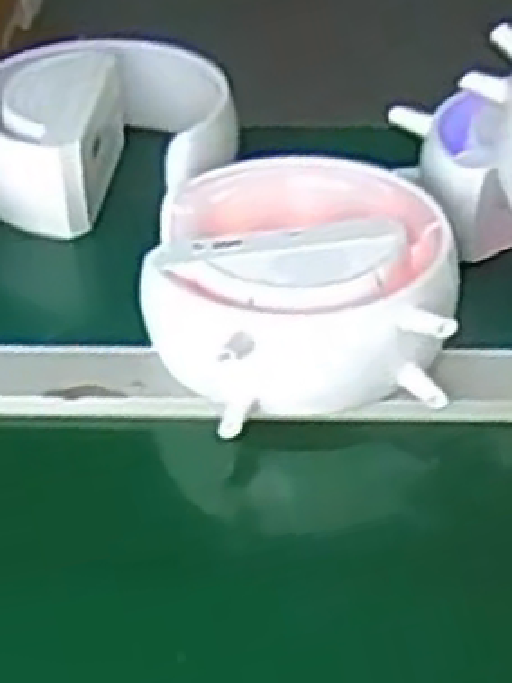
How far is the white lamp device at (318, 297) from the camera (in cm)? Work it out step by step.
Edges: (138, 297), (459, 297)
Actual size ≈ 15.7 cm
Apparent size = 459 − 138 = 321 px
Focal length ≈ 1290 px
Depth = focal length × actual size / apparent size = 1290 × 15.7 / 321 = 63.1 cm
